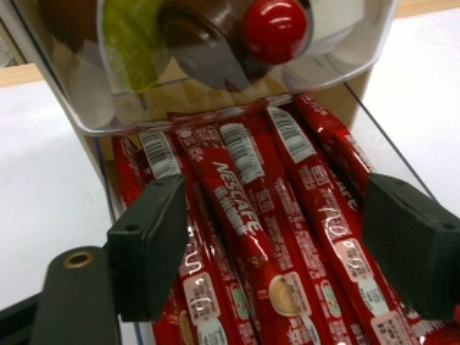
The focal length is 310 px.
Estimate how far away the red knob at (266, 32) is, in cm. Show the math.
True size ≈ 1.8 cm
Endpoints: (242, 32), (309, 32)
Apparent size = 309 - 242 = 67 px
Depth = focal length × true size / apparent size = 310 × 1.8 / 67 = 8.3 cm
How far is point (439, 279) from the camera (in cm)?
7.0
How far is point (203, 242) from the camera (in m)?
0.125
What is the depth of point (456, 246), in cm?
6.8
